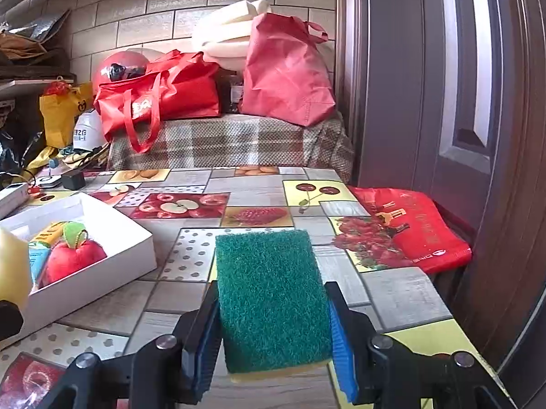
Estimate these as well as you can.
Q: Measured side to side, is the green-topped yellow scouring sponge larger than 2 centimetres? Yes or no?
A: Yes
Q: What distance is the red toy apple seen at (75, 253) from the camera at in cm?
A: About 22.7 centimetres
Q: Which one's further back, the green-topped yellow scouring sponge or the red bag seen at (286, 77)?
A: The red bag
